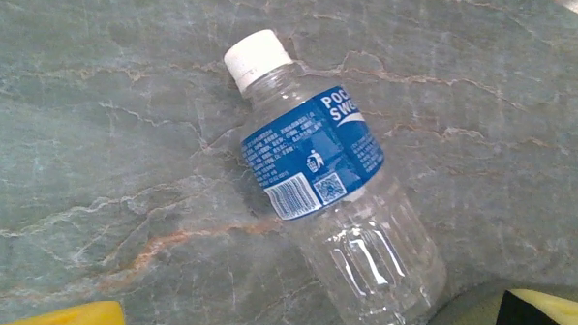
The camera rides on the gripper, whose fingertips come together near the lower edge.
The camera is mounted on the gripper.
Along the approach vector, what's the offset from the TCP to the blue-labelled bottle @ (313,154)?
3.5 in

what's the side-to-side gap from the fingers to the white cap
1.0 in left

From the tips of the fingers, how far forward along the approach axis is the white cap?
4.8 in

